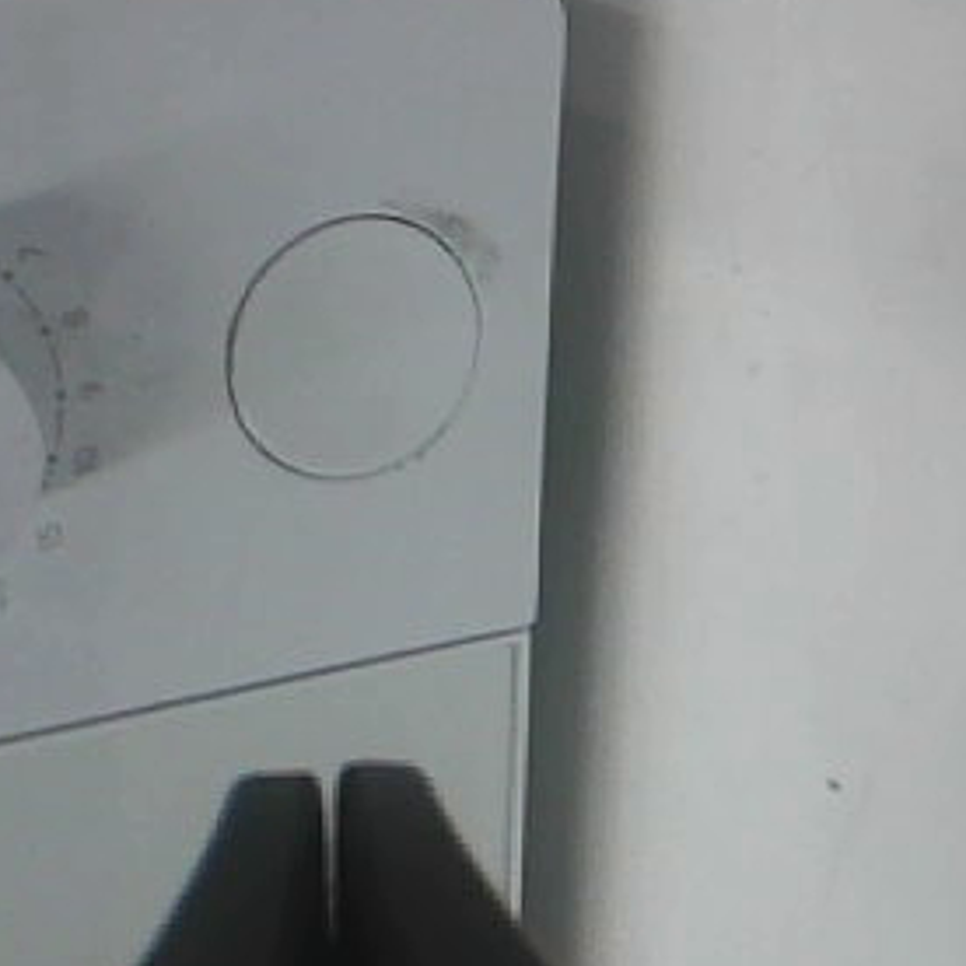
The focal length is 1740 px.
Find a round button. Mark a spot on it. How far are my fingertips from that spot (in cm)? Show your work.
Where the fingertips would meet: pixel (297, 897), depth ≈ 12.0 cm
Round button: pixel (362, 344), depth ≈ 22.1 cm
Forward = object depth - fingertip depth = 22.1 - 12.0 = 10.1 cm
Right of the fingertips ≈ 0.8 cm
Down from the fingertips ≈ -4.4 cm
Distance = √(forward² + right² + down²) = √(10.1² + 0.8² + (-4.4)²) = 11.0 cm
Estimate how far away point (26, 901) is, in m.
0.234
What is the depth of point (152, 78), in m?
0.200
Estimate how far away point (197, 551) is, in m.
0.223
